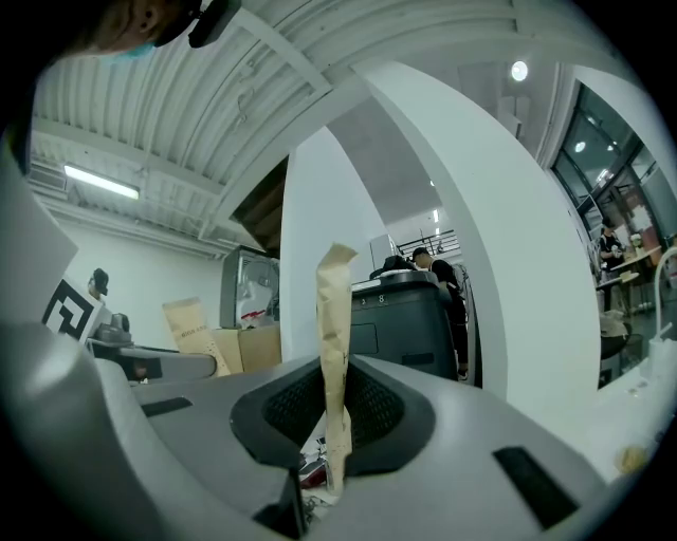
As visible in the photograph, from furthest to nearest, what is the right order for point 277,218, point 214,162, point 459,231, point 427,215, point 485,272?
point 427,215
point 277,218
point 214,162
point 459,231
point 485,272

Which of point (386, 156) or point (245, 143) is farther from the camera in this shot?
point (386, 156)

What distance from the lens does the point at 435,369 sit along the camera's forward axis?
18.31 inches

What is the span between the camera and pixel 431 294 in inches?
21.92

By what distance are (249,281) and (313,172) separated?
1.20 m

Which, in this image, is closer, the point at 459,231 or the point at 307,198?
the point at 459,231

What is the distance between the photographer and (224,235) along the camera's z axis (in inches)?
90.96

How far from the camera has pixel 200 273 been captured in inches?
95.37

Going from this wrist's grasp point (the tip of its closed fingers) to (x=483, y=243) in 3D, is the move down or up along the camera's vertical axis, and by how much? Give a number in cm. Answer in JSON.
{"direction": "up", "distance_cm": 10.4}

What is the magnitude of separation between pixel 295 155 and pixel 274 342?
1397 millimetres

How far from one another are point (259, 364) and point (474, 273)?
0.89 m

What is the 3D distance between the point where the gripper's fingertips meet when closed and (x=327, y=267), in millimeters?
59

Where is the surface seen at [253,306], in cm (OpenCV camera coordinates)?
(-81.7, 31.7, 141.2)

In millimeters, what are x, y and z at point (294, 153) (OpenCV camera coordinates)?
(-375, -1030, 1150)

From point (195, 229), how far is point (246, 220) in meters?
1.17

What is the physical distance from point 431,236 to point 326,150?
491.2cm

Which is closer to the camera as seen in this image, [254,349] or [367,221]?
[254,349]

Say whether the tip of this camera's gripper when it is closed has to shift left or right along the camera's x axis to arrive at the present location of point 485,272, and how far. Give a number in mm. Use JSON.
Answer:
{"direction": "right", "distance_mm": 279}

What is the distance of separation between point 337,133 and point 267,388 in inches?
184.03

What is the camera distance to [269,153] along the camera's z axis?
3.864 ft

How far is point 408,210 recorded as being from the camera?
548.6 centimetres

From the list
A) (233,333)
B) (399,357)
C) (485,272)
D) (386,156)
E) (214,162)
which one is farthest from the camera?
(386,156)

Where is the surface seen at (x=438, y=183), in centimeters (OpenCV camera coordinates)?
(30.6, -27.8, 40.3)

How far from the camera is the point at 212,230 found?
207.0 cm

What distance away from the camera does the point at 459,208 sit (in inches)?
11.31

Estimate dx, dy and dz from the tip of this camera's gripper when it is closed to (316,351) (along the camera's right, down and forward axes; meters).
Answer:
(-0.115, 0.384, 0.738)

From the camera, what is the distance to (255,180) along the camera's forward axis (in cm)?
142.2
